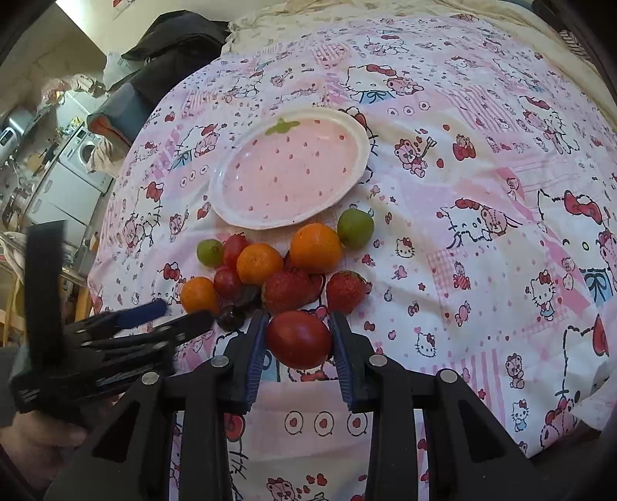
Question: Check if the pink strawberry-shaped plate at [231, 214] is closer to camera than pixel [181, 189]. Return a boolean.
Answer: True

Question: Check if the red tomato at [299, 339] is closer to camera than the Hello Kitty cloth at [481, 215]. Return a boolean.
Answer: True

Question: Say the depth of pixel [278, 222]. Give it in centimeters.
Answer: Pixel [278, 222] sits about 22.0 cm away.

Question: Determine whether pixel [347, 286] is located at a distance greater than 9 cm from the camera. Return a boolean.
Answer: True

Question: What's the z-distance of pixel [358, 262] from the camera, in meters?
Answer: Maybe 0.196 m.

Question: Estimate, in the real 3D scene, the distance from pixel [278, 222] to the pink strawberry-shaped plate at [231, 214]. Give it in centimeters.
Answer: I get 6.4 cm.

